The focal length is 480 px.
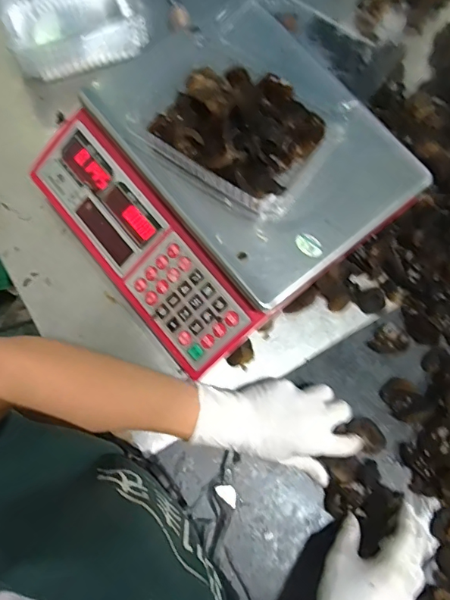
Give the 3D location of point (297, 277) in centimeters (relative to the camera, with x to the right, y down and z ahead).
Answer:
(6.6, -2.0, 43.8)

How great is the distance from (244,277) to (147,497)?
7.95 inches

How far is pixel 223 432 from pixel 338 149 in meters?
0.298

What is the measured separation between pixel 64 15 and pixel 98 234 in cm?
32.6

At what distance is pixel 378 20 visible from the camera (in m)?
0.636

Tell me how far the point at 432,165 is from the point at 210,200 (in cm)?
27.8

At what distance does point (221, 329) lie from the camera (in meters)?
0.463

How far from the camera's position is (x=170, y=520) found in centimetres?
34.7

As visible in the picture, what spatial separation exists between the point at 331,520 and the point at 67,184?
44.3 centimetres

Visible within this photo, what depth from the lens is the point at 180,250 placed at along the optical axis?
0.475 metres

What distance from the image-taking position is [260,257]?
0.441 m

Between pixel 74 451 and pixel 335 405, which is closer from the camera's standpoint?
pixel 74 451

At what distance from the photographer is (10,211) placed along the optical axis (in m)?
0.553

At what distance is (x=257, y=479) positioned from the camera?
489 millimetres

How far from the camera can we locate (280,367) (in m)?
0.524

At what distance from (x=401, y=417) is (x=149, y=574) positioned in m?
0.342

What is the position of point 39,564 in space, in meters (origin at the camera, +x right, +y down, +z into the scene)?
(-0.080, 0.114, 0.206)

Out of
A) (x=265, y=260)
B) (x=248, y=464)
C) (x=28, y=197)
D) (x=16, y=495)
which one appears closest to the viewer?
(x=16, y=495)

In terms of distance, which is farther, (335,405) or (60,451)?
(335,405)

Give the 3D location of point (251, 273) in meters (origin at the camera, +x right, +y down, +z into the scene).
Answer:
(0.024, -0.025, 0.438)

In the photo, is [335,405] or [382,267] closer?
[335,405]

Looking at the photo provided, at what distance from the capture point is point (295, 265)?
1.447 ft

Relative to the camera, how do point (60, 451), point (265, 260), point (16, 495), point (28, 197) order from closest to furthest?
point (16, 495)
point (60, 451)
point (265, 260)
point (28, 197)
